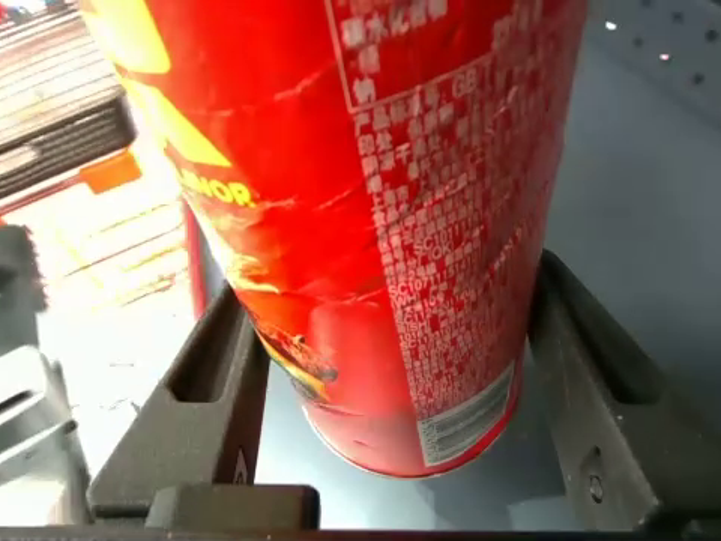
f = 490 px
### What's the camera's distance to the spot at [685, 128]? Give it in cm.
29.0 centimeters.

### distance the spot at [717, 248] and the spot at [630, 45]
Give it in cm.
16.4 centimeters.

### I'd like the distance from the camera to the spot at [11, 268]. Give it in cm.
50.9 centimeters.

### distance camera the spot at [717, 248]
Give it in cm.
23.8 centimeters.

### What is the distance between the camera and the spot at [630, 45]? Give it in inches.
12.7 inches.

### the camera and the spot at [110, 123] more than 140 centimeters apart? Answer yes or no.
No.

